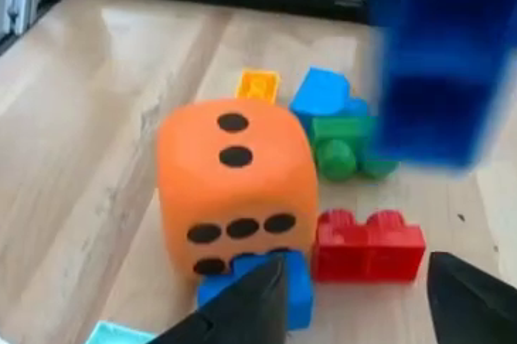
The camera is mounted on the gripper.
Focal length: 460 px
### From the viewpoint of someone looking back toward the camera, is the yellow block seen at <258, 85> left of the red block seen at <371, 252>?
no

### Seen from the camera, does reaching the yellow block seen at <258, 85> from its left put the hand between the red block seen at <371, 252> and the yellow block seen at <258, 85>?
no

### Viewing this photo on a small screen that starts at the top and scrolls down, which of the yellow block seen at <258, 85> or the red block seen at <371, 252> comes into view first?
the yellow block

